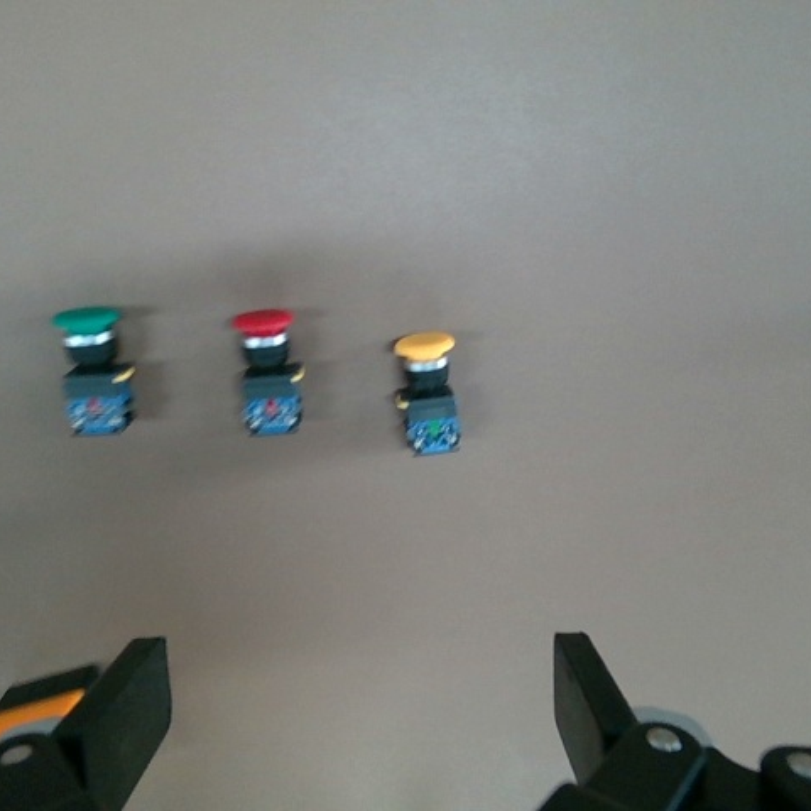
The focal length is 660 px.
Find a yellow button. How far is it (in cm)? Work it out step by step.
Pixel: (421, 347)
Endpoints: (394, 346), (453, 346)
Size in pixels = 453 - 394 = 59 px
Physical size ≈ 3.9 cm
Distance = focal length × physical size / size in pixels = 660 × 3.9 / 59 = 43.6 cm
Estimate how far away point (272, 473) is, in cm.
46.6
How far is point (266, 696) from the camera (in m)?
0.520
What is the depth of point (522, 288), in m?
0.443
